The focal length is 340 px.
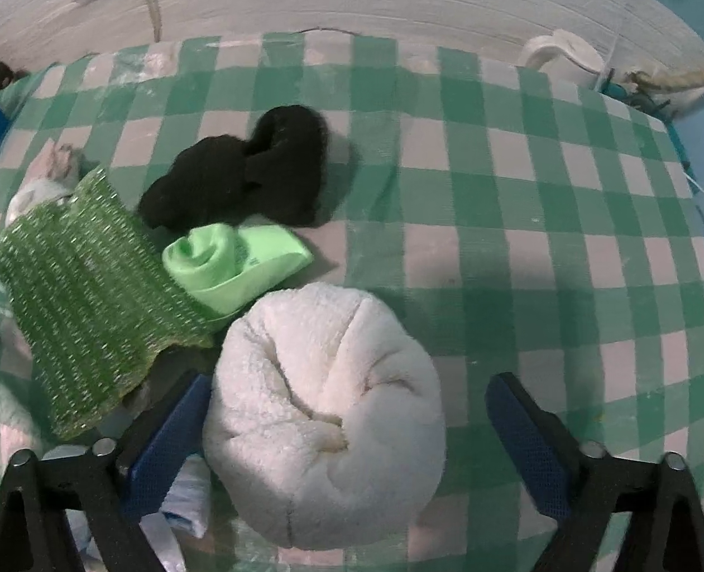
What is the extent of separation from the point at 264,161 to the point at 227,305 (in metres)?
0.065

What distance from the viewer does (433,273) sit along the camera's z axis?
173mm

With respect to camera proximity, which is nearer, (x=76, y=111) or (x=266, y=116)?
(x=266, y=116)

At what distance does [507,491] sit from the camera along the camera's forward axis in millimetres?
141

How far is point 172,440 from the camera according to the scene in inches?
3.07

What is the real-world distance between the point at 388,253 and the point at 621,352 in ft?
0.526

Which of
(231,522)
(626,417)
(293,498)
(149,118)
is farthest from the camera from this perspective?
(149,118)

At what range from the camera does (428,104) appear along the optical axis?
0.624 ft

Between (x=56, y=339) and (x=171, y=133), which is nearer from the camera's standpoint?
(x=56, y=339)

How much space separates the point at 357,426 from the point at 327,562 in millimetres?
97

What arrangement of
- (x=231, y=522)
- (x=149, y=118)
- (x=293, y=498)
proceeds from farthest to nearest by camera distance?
(x=149, y=118), (x=231, y=522), (x=293, y=498)

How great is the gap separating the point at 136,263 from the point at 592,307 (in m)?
0.241

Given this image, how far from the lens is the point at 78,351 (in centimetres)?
9.6

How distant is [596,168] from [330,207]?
0.194m

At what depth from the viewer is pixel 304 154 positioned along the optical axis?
0.145m

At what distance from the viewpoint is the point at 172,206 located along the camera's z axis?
5.51 inches

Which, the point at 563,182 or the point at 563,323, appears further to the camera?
the point at 563,182

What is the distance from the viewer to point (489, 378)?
16.0 centimetres

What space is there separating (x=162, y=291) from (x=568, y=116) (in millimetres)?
278

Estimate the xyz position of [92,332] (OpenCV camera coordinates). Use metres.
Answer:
(-0.096, 0.018, 0.100)

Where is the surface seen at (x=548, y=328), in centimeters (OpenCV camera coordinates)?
(10.9, 2.4, 16.8)

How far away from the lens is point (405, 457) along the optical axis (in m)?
0.085

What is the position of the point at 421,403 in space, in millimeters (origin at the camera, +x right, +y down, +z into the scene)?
(20, 34, 94)
